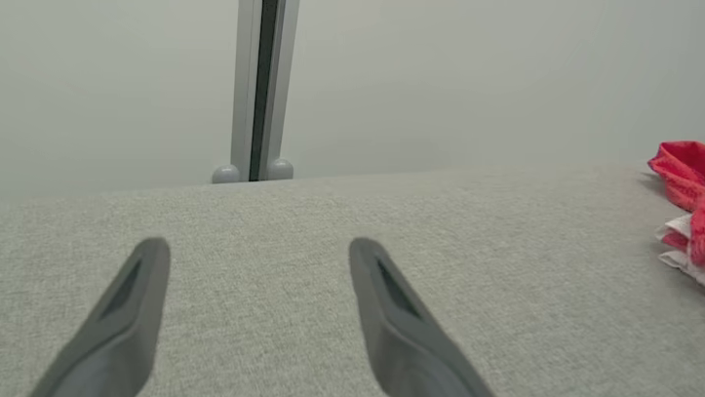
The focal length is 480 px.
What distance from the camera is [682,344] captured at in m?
0.24

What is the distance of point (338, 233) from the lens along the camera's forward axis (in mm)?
283

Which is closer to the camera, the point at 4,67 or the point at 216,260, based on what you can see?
the point at 216,260

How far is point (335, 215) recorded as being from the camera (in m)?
0.31

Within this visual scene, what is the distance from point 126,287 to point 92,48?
51.8cm

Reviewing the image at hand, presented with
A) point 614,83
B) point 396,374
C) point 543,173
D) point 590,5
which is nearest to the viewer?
point 396,374

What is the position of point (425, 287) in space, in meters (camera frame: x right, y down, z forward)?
(0.035, 0.045, 0.246)

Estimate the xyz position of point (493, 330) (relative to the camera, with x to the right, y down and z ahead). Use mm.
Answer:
(63, 60, 224)

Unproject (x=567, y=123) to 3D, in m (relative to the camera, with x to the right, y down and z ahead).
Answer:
(0.370, -0.131, 0.907)

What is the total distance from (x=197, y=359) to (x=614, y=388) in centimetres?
16.9

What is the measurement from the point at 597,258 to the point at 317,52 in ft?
1.47

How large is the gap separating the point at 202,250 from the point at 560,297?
0.19 m

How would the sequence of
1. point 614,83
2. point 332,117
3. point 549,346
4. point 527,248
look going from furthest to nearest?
point 614,83 > point 332,117 > point 527,248 > point 549,346

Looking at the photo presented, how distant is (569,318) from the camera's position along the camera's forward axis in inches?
9.61

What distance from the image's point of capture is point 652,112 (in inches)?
39.19

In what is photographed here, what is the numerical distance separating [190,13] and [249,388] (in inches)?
19.08

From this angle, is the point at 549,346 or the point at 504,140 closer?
the point at 549,346

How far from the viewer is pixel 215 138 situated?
0.61 metres

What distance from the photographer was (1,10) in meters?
0.44

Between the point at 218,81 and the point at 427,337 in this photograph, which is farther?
the point at 218,81

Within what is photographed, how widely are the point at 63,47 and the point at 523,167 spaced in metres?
0.49

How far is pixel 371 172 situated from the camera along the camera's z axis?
2.521 feet

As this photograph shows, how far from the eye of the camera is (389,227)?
0.983 ft
